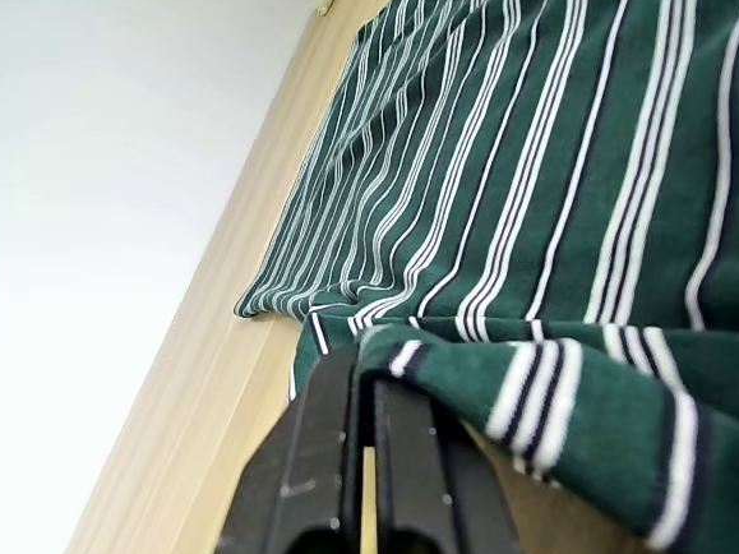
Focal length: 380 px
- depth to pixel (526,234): 12cm
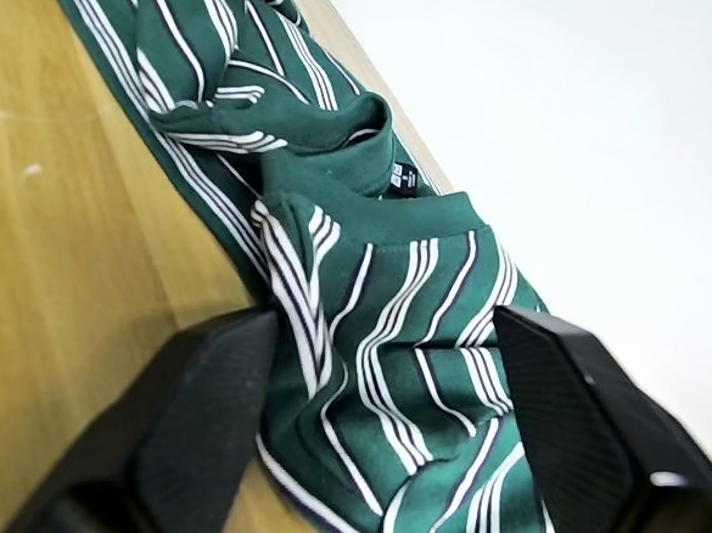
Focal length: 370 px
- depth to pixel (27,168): 9cm
